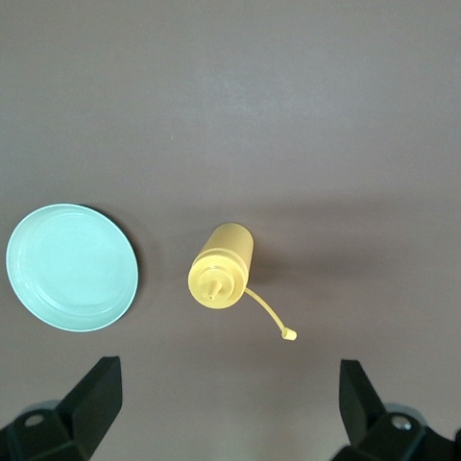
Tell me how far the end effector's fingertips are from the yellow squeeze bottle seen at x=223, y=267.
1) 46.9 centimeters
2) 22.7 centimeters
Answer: 2) 22.7 centimeters
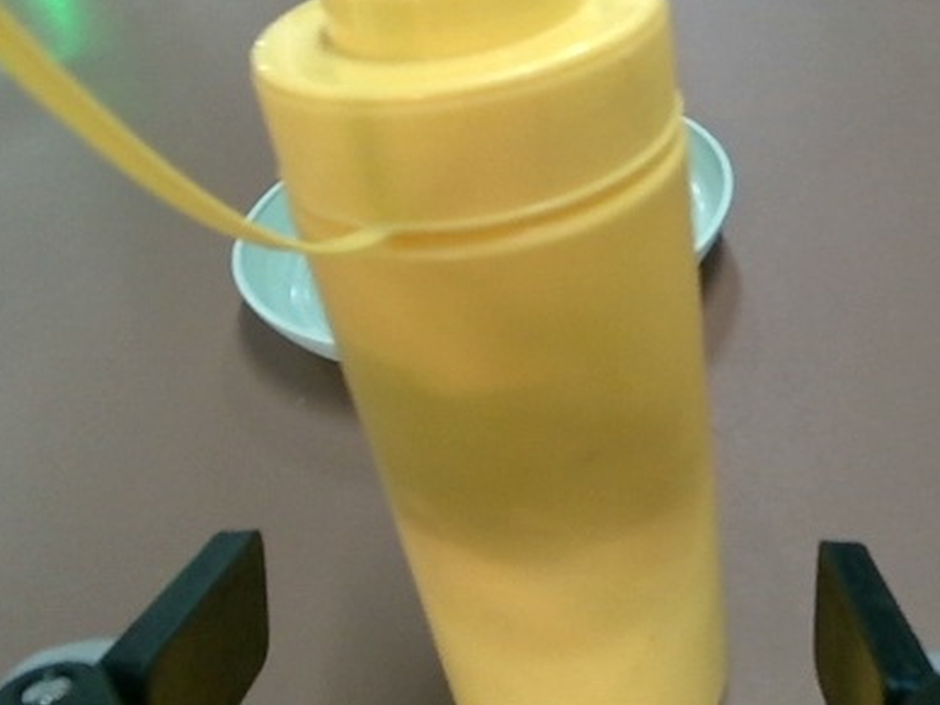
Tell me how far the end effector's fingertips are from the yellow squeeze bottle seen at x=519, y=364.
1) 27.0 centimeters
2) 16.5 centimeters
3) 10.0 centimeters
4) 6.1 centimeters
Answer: 4) 6.1 centimeters
